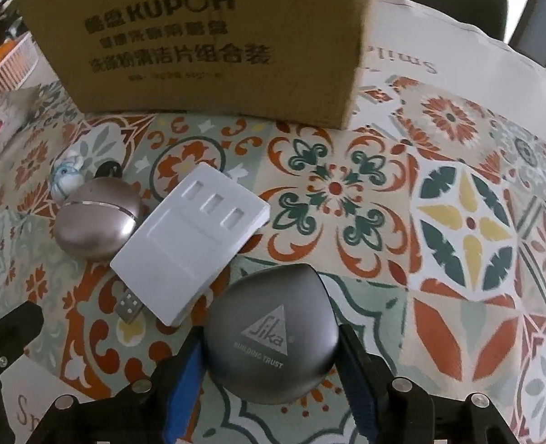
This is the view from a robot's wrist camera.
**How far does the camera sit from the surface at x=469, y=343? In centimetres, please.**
Depth: 11.4cm.

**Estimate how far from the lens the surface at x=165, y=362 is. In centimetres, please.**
7.9cm.

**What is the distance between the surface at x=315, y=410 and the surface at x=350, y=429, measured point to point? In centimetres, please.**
It's about 2.1cm.

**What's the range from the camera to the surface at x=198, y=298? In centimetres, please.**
About 12.2cm from the camera.

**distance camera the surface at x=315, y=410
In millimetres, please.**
Looks like 107mm.

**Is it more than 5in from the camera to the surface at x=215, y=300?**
No

